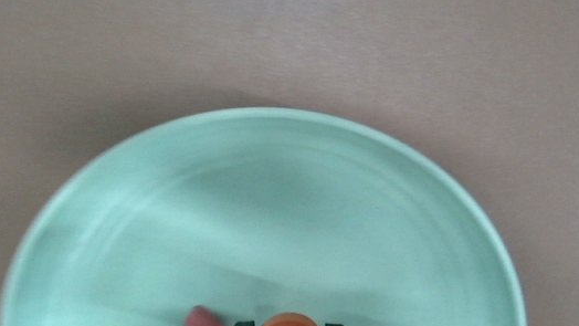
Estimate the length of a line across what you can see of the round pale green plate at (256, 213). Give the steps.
Actual size ≈ 17.9 cm
Opposite edges: (10, 269), (511, 266)
Apparent size = √((511 - 10)² + (269 - 266)²) = 501 px
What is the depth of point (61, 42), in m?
0.159
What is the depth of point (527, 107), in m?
0.170
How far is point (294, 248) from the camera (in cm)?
17.6
